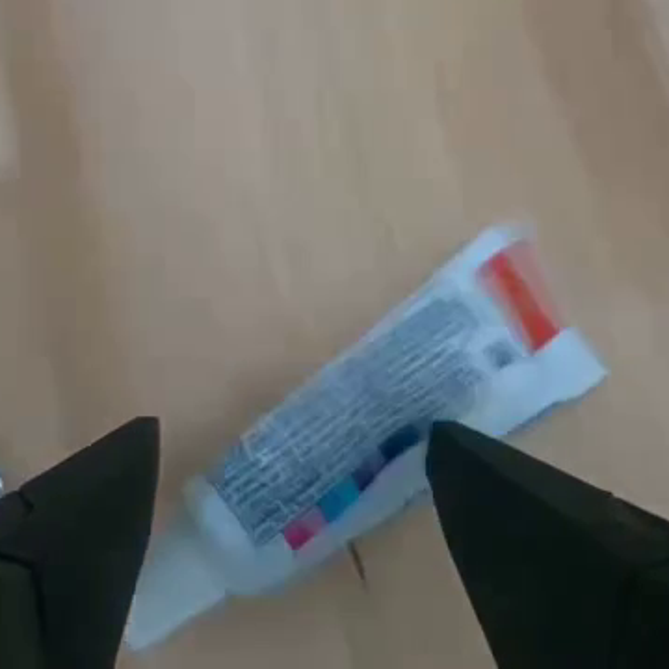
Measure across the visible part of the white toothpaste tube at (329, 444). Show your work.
True size ≈ 2.9 cm
Edge pixels: (296, 393), (379, 522)
Apparent size = √((379 - 296)² + (522 - 393)²) = 153 px
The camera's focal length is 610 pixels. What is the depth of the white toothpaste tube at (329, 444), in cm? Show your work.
Distance from the camera = focal length · true size / apparent size = 610 · 2.9 / 153 = 11.6 cm
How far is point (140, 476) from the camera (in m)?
0.091
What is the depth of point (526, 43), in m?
0.129
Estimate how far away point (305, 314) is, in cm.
12.3
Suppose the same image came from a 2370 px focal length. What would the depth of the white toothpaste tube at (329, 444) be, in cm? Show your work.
Distance from the camera = focal length · true size / apparent size = 2370 · 2.9 / 153 = 44.9 cm
